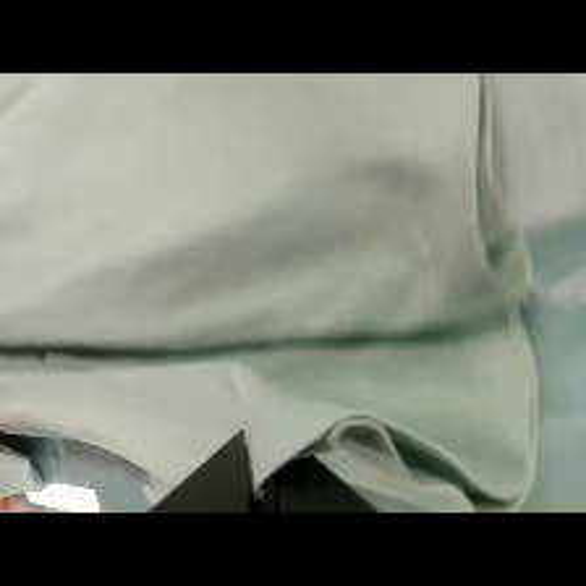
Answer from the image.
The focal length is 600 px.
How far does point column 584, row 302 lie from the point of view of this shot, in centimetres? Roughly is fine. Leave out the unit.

19

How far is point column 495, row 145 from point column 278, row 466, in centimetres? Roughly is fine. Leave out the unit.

13

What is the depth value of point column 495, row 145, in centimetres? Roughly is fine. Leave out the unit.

20

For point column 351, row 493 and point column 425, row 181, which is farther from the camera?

point column 425, row 181

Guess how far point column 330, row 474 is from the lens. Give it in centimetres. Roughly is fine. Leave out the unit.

15

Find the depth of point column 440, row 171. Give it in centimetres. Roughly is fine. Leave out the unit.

21

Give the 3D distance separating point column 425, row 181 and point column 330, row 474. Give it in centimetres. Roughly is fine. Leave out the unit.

12

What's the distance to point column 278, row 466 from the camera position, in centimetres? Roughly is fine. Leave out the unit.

16

